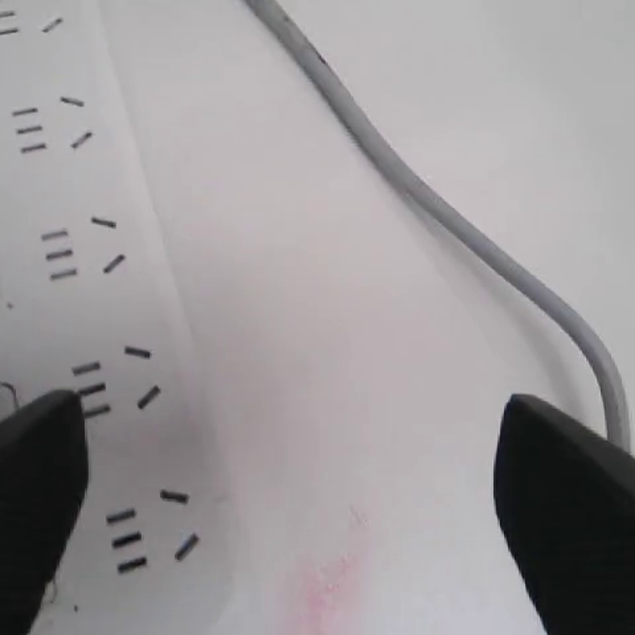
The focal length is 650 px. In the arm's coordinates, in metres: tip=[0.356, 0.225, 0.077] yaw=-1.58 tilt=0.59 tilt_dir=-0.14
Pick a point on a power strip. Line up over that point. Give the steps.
Power strip: at (42, 291)
Spot straight below the gripper: (256, 461)
Gap right in the image ≈ -0.066 m
Gap up in the image ≈ 0.047 m
Image right, in the arm's axes = (cos(yaw), sin(yaw)) = (cos(-1.58), sin(-1.58)) = (-0.009, -1.000)
Image up, in the arm's axes = (-sin(yaw), cos(yaw)) = (1.000, -0.009)
Move = gap right × image right + gap up × image up = -0.066 × (-0.009, -1.000) + 0.047 × (1.000, -0.009) = (0.048, 0.066) m
Goal = tip + move = (0.356, 0.225) + (0.048, 0.066) = (0.404, 0.291) m
Length of the move = √(0.048² + 0.066²) = 0.082 m
Already lined up (within 0.02 m)? 0.082 ≥ 0.02, so no
